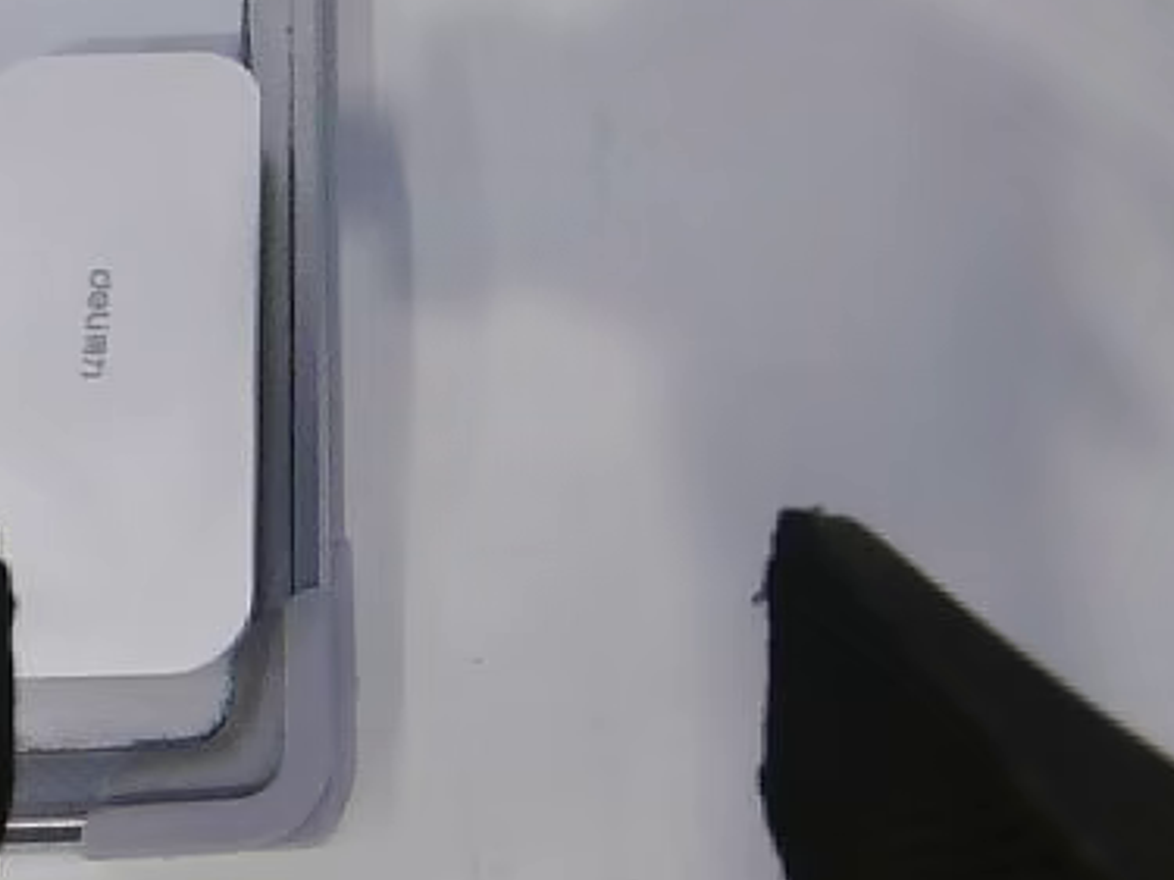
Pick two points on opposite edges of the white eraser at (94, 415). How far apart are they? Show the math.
Actual span ≈ 13.1 cm
Edge pixels: (90, 678), (101, 58)
Span in the image = √((101 - 90)² + (678 - 58)²) = 620 px
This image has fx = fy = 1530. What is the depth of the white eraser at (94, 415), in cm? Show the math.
Distance from the camera = focal length × actual span / span in the image = 1530 × 13.1 / 620 = 32.3 cm
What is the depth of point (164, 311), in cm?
30.2
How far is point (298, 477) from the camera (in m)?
0.320
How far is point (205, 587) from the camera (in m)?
0.287
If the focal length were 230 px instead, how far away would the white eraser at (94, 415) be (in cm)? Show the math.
Distance from the camera = focal length × actual span / span in the image = 230 × 13.1 / 620 = 4.9 cm
